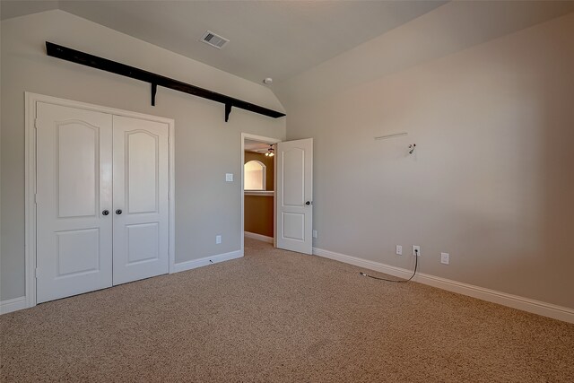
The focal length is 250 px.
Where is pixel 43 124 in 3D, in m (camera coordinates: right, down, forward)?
(-2.43, -0.67, 2.46)

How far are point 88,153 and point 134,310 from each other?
1.75m

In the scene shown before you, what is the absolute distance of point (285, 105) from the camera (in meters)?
4.68

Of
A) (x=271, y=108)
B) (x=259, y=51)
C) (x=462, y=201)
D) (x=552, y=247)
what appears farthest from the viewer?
(x=271, y=108)

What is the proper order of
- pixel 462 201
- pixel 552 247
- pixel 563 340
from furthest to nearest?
pixel 462 201 > pixel 552 247 > pixel 563 340

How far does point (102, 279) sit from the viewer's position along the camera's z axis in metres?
2.84

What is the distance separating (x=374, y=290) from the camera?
2865 mm

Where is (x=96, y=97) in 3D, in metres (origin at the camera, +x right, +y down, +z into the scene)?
(-2.13, -1.05, 2.76)

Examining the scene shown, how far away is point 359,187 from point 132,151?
122 inches

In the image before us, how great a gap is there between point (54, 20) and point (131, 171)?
1640 mm

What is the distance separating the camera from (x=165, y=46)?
317 cm

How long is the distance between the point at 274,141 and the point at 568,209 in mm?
3851

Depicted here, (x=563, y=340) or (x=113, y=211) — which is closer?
(x=563, y=340)

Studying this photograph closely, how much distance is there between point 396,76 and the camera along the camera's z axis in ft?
10.8

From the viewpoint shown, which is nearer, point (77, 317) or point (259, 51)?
point (77, 317)

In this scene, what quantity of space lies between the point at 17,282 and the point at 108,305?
2.80 ft

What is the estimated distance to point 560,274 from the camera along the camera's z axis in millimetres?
2258

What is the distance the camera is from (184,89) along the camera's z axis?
130 inches

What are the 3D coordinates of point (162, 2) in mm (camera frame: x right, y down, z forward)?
(-1212, -1846, 2410)

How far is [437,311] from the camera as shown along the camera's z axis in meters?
2.37

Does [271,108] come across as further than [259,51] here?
Yes

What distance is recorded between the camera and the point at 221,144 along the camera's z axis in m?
3.88

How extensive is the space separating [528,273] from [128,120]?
4615 millimetres
